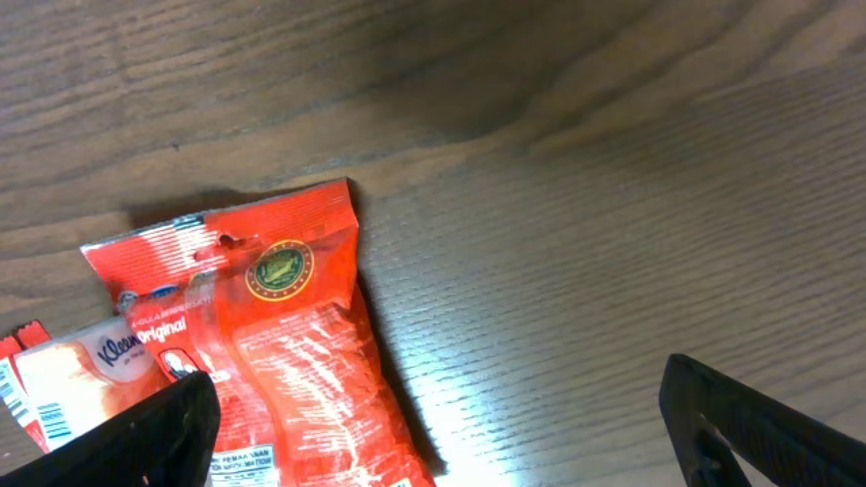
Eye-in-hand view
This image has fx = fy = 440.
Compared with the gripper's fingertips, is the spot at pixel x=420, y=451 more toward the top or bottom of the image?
Bottom.
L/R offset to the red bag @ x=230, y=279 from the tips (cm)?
Left 8.3 centimetres.
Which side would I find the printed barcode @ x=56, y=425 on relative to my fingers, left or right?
Left.
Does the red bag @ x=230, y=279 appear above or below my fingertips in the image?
Above.
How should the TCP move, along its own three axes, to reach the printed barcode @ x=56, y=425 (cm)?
Left 13.8 centimetres, down 5.8 centimetres and forward 4.5 centimetres.
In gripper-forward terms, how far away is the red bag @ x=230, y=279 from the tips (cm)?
8.6 centimetres.
